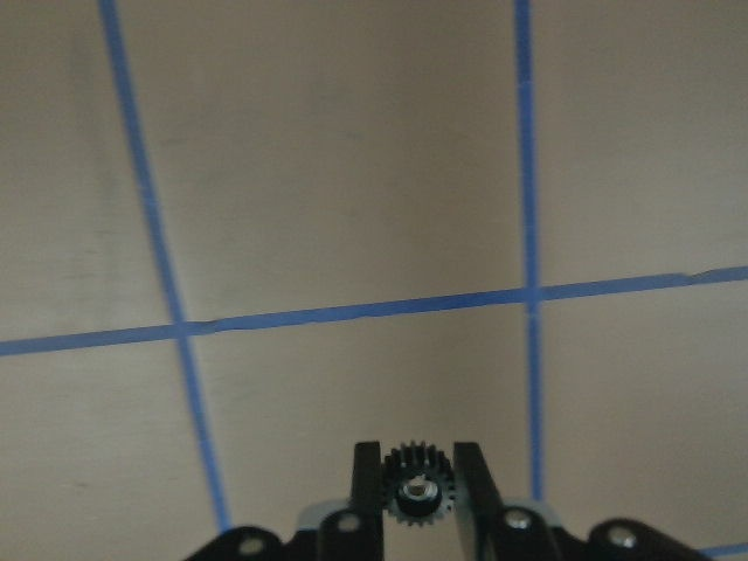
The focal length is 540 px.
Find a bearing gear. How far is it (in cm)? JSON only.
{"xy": [416, 470], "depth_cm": 14.9}
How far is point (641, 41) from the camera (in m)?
0.329
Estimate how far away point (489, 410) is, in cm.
39.4
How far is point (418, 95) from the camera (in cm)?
33.0
